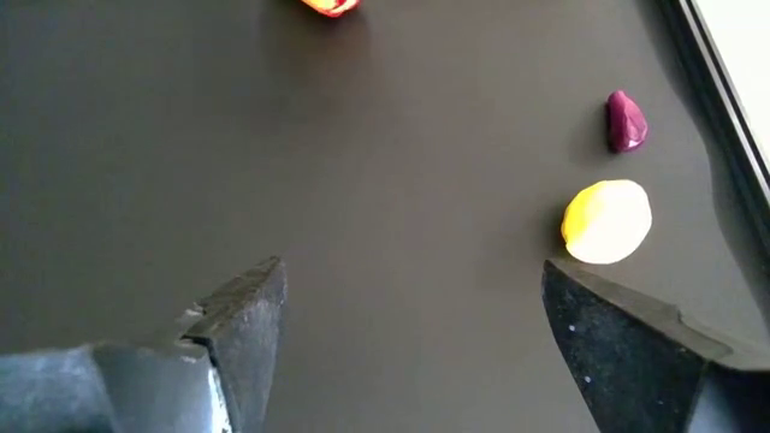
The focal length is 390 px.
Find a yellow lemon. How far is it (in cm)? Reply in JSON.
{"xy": [608, 214], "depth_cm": 25.5}
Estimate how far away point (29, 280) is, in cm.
22.7
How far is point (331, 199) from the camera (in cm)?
27.1
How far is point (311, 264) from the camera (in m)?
0.254
